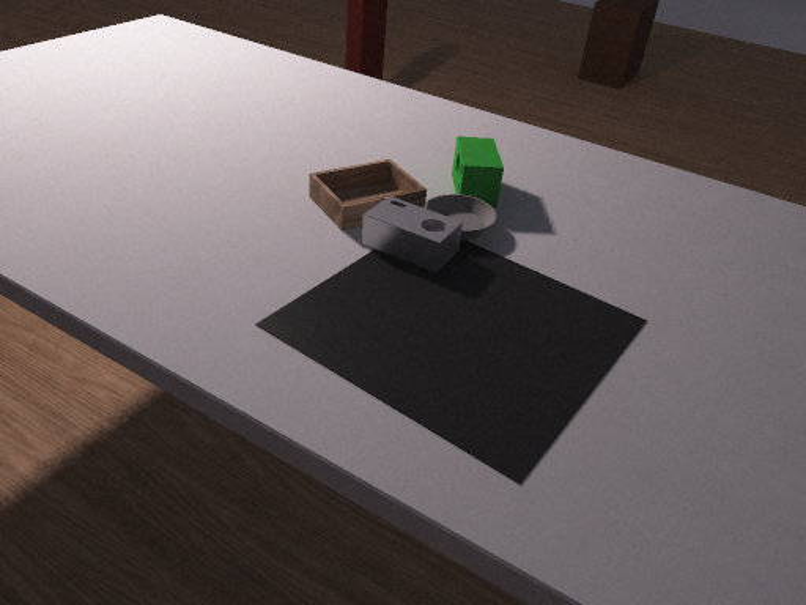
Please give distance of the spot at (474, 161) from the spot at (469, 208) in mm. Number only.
56
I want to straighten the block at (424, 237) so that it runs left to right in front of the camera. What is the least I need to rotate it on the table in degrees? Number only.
31
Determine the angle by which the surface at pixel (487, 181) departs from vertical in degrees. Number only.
0
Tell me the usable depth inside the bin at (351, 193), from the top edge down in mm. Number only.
24
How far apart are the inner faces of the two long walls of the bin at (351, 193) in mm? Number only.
75
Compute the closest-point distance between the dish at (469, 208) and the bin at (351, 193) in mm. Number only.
7
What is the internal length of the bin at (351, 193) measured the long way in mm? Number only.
98
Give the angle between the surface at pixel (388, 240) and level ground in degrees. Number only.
90
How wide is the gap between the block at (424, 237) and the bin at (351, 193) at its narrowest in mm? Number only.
8
